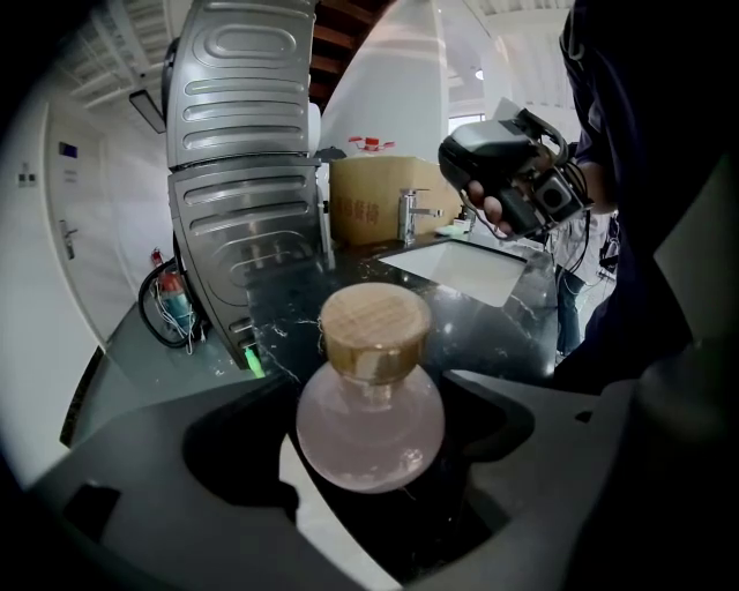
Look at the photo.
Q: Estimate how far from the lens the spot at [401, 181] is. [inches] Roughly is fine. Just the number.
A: 22
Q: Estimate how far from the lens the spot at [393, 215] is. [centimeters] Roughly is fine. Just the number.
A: 62
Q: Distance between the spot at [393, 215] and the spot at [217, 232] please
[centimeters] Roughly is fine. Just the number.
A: 62
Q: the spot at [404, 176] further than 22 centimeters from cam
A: Yes.
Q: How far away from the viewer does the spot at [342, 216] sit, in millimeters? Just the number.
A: 877
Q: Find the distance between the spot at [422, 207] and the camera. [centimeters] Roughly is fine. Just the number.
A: 60
